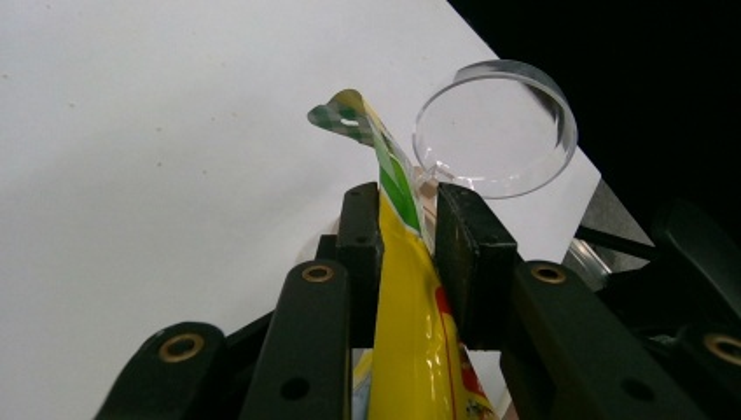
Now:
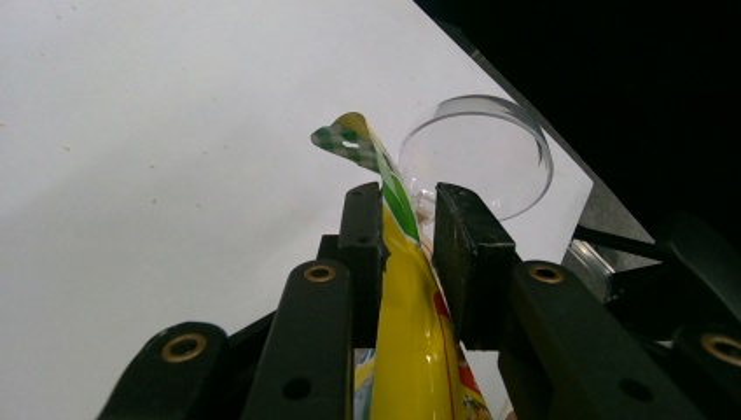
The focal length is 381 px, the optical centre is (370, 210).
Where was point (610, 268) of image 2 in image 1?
[607, 268]
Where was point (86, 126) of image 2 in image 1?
[92, 84]
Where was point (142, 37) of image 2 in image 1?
out of view
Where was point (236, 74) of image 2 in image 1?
[247, 41]
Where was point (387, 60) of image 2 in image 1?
[400, 38]
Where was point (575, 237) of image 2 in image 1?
[576, 236]
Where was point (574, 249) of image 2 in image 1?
[573, 249]
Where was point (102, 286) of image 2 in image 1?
[103, 246]
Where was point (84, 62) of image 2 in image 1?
[92, 18]
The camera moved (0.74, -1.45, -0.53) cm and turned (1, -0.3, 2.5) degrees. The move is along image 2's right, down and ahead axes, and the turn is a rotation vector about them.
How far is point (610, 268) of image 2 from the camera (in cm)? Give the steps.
Match in image 1: (607, 268)
Lens distortion: small
Without the rotation = (607, 268) rotated by (-1, 0.3, -2.5) degrees = (613, 265)
Disparity in x = 613 − 610 = 3 px, too small to triangulate
Depth by eye ≈ 137.0 cm
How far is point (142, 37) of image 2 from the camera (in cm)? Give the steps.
Match in image 1: out of view, so can't triangulate
Depth by eye ≈ 30.1 cm
